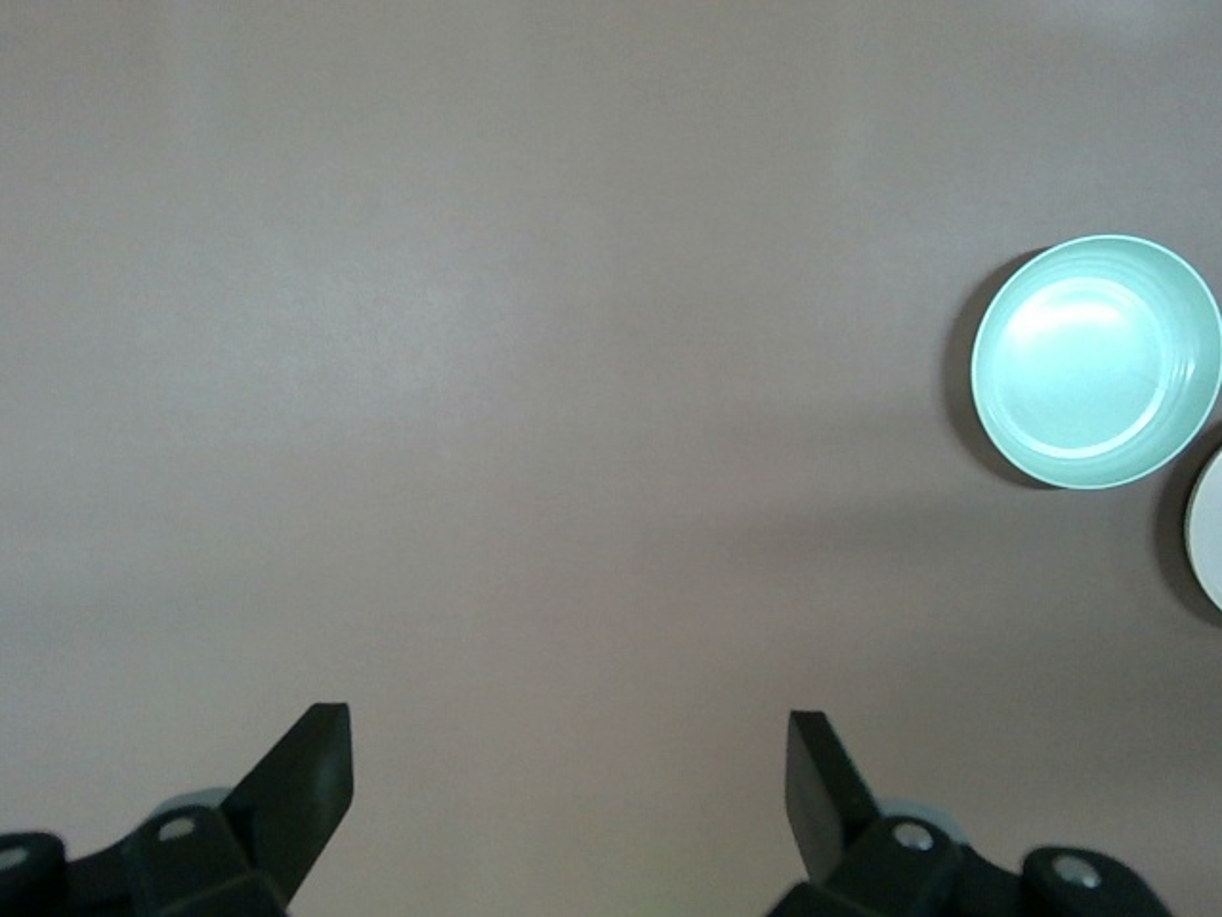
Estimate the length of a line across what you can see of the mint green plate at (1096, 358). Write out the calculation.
Real size ≈ 19.7 cm
Edge pixels: (1096, 237), (1096, 488)
Size in pixels = 488 - 237 = 251 px
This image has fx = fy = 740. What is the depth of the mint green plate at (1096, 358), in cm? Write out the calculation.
Distance = focal length * real size / size in pixels = 740 * 19.7 / 251 = 58.1 cm
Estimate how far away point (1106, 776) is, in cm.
64.8
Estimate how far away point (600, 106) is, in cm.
57.7
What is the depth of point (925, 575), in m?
0.626
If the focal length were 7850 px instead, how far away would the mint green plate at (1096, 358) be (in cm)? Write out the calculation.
Distance = focal length * real size / size in pixels = 7850 * 19.7 / 251 = 616.1 cm
